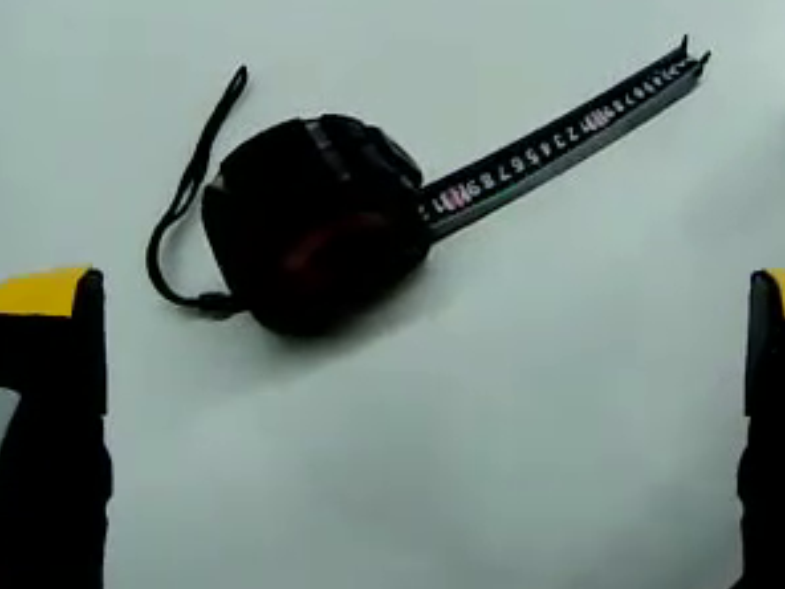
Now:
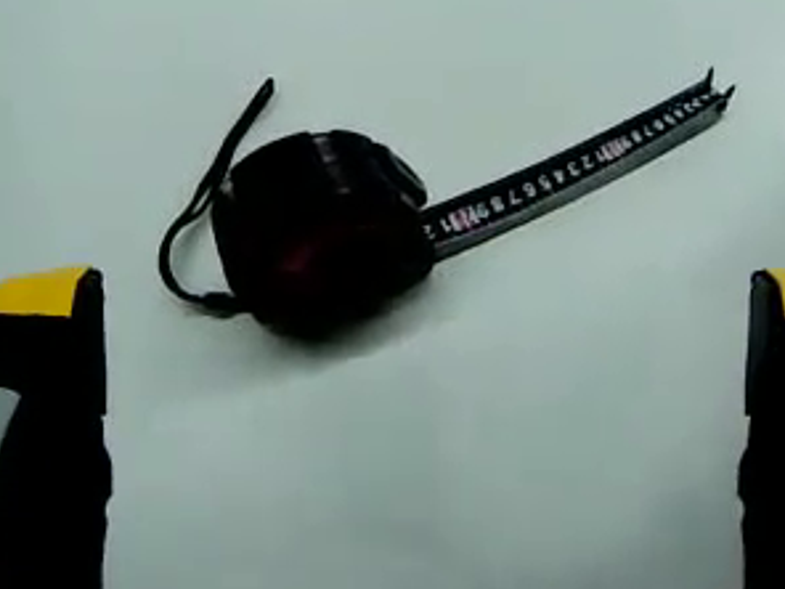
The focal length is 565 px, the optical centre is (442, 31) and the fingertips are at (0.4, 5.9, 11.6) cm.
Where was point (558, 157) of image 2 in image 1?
[543, 130]
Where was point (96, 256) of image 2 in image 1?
[89, 256]
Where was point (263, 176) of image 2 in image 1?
[257, 168]
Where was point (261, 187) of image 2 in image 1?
[255, 179]
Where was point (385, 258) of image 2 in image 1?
[389, 248]
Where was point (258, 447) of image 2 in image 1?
[258, 447]
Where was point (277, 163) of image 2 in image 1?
[269, 153]
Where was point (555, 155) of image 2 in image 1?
[540, 128]
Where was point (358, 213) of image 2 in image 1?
[361, 201]
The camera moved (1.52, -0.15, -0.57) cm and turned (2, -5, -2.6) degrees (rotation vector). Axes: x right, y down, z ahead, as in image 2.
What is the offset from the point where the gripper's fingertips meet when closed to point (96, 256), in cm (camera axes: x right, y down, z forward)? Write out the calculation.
In image 1: (89, 256)
Lens distortion: too large to triangulate
Estimated depth ≈ 24.2 cm
Right of the camera ≈ -18.3 cm
Down from the camera ≈ 11.9 cm
From the fingertips = (right, down, depth) - fingertips = (-18.3, 11.9, 24.2) - (0.4, 5.9, 11.6) = (-18.7, 6.0, 12.6) cm
Is that point where the fingertips would close? no
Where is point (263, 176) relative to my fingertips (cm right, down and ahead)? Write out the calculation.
In image 1: (257, 168)
Lens distortion: small
Corrected for the turn = (257, 168) rotated by (-2, 5, 2.6) degrees = (303, 178)
Disparity in x = 303 - 263 = 40 px
Pixels from centre = 303 - 442 = -139 px
Depth = (focal length * move right - pixels from centre * move ahead) / disparity = (565 * 1.52 - (-139) * (-0.57)) / 40 = (858.8 - 79.23) / 40 = 779.57 / 40 = 19.5 cm
Right of the camera ≈ -6.5 cm
Down from the camera ≈ 5.3 cm
From the fingertips = (right, down, depth) - fingertips = (-6.5, 5.3, 19.5) - (0.4, 5.9, 11.6) = (-6.9, -0.6, 7.9) cm
Is that point where the fingertips would close? no
